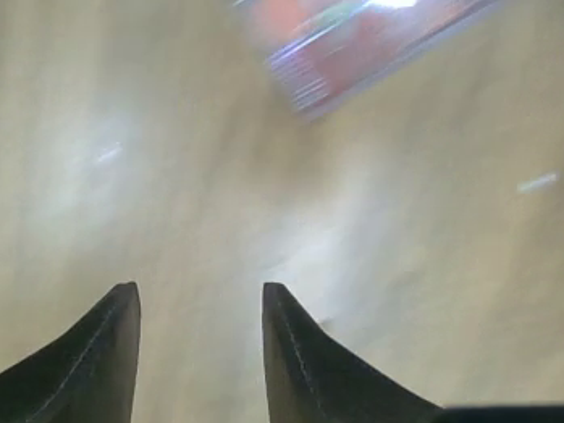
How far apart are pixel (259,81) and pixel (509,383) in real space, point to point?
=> About 14.8 centimeters, straight-line.
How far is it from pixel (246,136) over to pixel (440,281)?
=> roughly 8.8 centimeters
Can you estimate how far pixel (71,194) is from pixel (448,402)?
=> That's roughly 16.4 centimeters.
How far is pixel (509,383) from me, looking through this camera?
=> The camera is 24.8 centimeters from pixel (509,383).
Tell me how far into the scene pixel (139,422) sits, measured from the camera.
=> Roughly 25.5 centimeters from the viewpoint.
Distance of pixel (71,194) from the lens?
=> It's roughly 22.6 centimeters from the lens.
